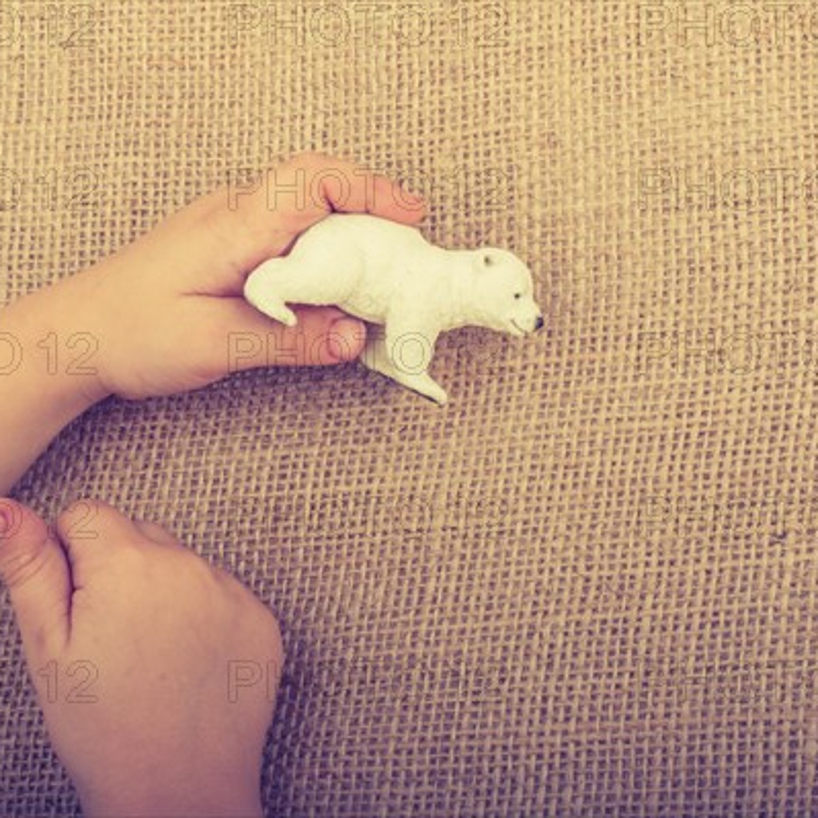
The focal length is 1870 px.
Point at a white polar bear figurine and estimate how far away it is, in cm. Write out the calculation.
Location: (396, 290)
Endpoints: (255, 269), (542, 314)
Size in the image = √((542 - 255)² + (314 - 269)²) = 291 px
Physical size ≈ 5.6 cm
Depth = focal length × physical size / size in the image = 1870 × 5.6 / 291 = 36.0 cm
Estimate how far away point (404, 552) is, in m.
0.388
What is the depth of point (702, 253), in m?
0.390
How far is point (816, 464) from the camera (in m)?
0.382
